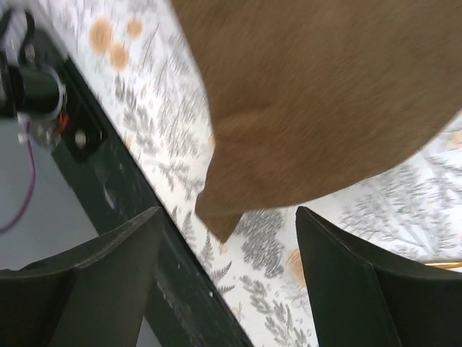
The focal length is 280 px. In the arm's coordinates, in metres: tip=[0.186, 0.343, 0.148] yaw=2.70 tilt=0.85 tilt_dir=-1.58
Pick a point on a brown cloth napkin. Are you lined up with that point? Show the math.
Brown cloth napkin: pixel (328, 90)
Going straight down, the gripper lands at: (278, 188)
Error right in the image ≈ 0.030 m
Error up in the image ≈ 0.081 m
Image right, in the arm's axes = (cos(yaw), sin(yaw)) = (cos(2.70), sin(2.70)) = (-0.904, 0.427)
Image up, in the arm's axes = (-sin(yaw), cos(yaw)) = (-0.427, -0.904)
Move = error right × image right + error up × image up = 0.030 × (-0.904, 0.427) + 0.081 × (-0.427, -0.904) = (-0.062, -0.060) m
New position = tip + move = (0.186, 0.343) + (-0.062, -0.060) = (0.124, 0.283) m
Distance to move = √((-0.062)² + (-0.060)²) = 0.086 m
Lined up (within 0.02 m)? 0.086 ≥ 0.02, so no
